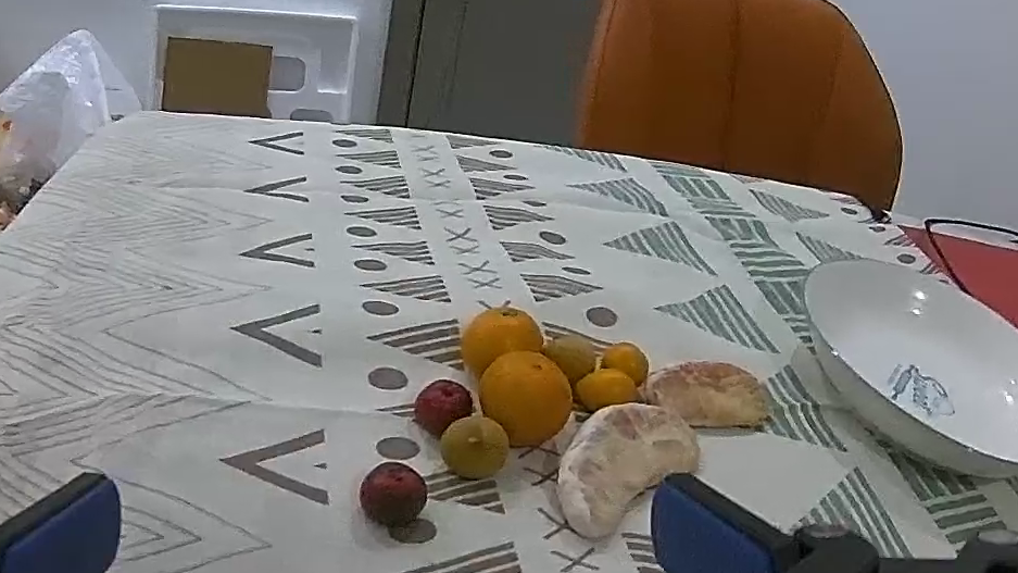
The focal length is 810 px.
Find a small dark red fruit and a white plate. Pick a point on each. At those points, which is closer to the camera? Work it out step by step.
Small dark red fruit: at (396, 491), depth ≈ 30.4 cm
White plate: at (915, 353), depth ≈ 46.0 cm
Compare the depths: 30.4 < 46.0
Closer to the camera: small dark red fruit
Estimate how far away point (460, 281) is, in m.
0.46
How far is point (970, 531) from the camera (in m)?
0.33
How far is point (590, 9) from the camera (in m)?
1.79
